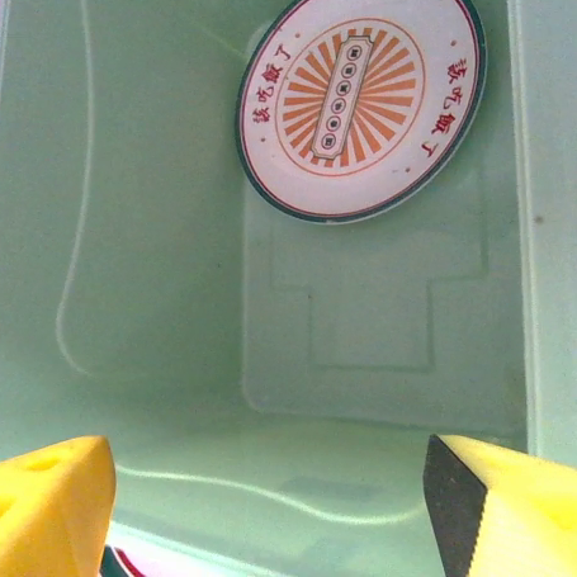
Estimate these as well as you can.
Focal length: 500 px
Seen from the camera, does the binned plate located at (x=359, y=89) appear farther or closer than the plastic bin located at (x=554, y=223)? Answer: Farther.
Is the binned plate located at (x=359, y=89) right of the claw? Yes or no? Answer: Yes.
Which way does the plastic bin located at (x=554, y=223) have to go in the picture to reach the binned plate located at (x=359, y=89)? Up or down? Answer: Up.
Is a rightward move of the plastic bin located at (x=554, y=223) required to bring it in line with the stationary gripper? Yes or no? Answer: No.
